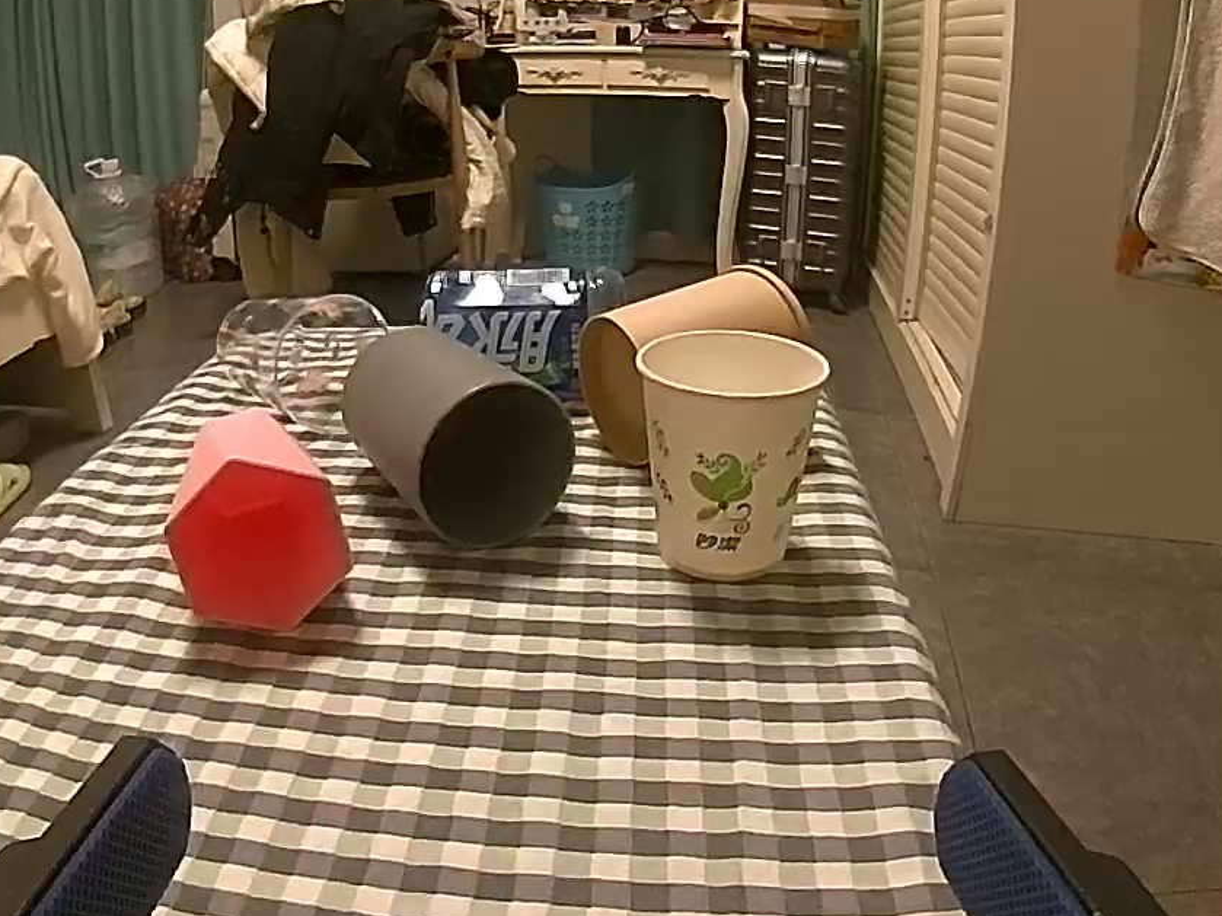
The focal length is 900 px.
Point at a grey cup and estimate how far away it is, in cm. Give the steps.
Position in the image: (474, 441)
Edge pixels: (346, 384), (558, 498)
Span in pixels = √((558 - 346)² + (498 - 384)²) = 241 px
True span ≈ 10.7 cm
Distance from the camera = focal length × true span / span in pixels = 900 × 10.7 / 241 = 40.0 cm
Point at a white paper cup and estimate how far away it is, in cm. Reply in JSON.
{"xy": [731, 402], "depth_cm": 29.7}
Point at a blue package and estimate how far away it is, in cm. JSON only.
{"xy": [522, 316], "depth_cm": 46.4}
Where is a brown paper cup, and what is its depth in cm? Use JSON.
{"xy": [749, 297], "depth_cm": 41.2}
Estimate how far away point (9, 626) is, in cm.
30.6
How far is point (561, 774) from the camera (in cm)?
25.4
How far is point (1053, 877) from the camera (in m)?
0.077
